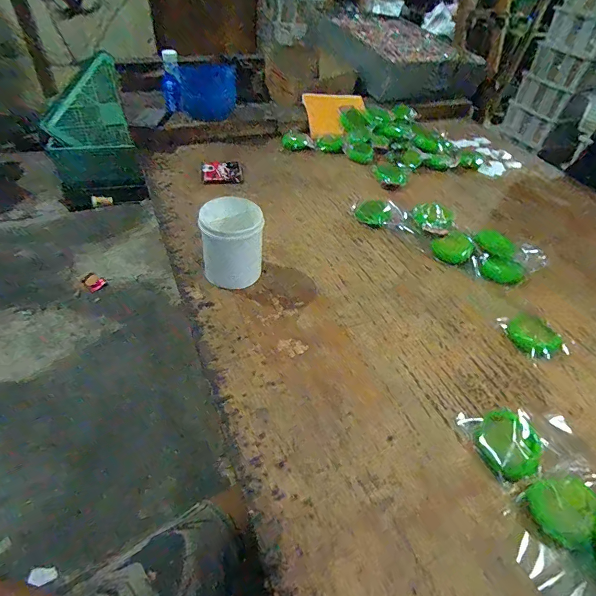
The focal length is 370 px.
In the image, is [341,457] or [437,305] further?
[437,305]

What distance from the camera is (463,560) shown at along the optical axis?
41.6cm

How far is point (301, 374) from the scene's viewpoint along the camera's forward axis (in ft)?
1.856

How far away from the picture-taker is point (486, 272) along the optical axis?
2.477ft

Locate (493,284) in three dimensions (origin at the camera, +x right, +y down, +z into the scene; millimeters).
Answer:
(386, -26, 738)

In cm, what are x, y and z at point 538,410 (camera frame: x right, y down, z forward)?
(36.0, 16.8, 56.0)

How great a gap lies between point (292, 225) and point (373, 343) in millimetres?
342

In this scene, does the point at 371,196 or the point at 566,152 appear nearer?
the point at 371,196

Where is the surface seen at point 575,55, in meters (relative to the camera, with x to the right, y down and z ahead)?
(1.415, -1.236, 1.910)

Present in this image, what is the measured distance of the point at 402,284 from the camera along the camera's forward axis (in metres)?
0.730

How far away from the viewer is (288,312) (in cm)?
65.4

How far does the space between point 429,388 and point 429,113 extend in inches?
46.67

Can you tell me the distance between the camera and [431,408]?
54.3 cm

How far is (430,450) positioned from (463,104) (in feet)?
4.423

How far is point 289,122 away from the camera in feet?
3.795

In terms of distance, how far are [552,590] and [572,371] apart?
343 millimetres

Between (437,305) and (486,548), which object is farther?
(437,305)

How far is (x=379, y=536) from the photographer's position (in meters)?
0.424

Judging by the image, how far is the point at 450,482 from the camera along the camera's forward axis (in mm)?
472

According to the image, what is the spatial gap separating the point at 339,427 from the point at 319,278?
0.302 metres

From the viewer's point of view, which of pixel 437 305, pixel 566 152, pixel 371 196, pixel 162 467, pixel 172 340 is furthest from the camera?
pixel 566 152

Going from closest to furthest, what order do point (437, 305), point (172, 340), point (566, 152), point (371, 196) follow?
point (172, 340)
point (437, 305)
point (371, 196)
point (566, 152)

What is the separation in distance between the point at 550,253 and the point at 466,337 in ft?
1.152
